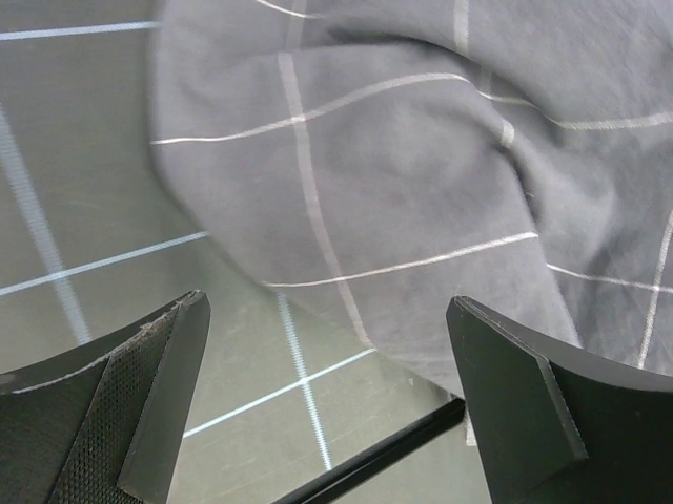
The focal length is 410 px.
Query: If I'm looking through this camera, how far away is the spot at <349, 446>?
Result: approximately 286 millimetres
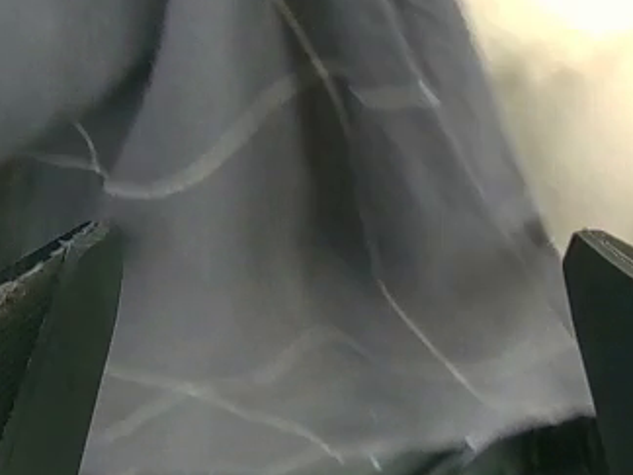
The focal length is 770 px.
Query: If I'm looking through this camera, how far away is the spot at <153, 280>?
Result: approximately 150 millimetres
